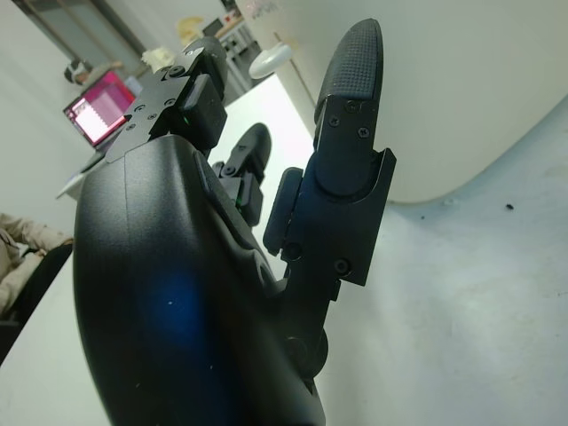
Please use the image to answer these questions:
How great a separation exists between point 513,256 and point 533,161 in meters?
0.060

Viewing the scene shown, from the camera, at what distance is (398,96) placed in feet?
0.408

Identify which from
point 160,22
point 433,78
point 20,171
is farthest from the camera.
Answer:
point 160,22

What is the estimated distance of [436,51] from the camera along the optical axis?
11.6cm

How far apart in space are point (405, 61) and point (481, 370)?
0.132 metres

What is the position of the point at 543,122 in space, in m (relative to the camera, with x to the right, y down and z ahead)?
(0.158, -0.049, 0.152)

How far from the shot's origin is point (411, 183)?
151mm

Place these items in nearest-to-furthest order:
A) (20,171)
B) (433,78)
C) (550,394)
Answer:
(550,394)
(433,78)
(20,171)

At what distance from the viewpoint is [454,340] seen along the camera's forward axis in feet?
0.372

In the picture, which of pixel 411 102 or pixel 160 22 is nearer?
pixel 411 102

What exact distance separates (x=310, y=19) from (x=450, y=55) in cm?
6.6

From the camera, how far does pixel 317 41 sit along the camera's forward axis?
0.383ft

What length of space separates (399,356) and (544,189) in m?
0.110

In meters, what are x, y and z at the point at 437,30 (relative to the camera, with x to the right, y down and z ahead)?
(0.069, -0.076, 0.113)

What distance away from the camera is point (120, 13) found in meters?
2.651

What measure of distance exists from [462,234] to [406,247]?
0.029 m

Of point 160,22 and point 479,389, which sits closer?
point 479,389

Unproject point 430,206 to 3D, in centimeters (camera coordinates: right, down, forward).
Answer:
(9.4, 0.0, 16.1)

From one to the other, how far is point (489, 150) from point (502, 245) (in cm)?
5.4

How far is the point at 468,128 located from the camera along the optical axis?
13.6cm

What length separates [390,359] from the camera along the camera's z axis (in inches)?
4.85

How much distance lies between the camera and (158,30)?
2.739 metres
